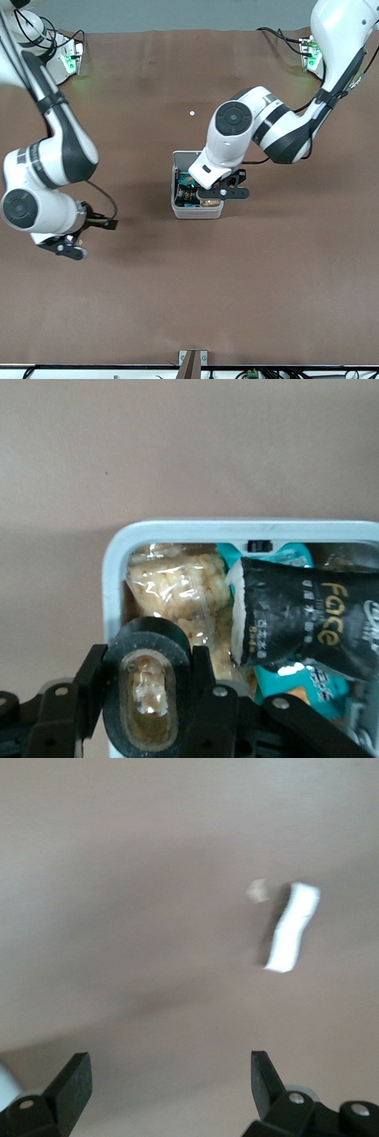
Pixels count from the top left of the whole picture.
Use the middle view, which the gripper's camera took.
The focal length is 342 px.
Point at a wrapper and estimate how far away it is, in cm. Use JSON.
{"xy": [318, 617], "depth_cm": 16.2}
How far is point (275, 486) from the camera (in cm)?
26.7
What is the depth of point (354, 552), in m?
0.185
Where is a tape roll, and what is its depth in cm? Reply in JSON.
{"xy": [147, 639], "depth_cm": 14.2}
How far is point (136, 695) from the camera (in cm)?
14.5
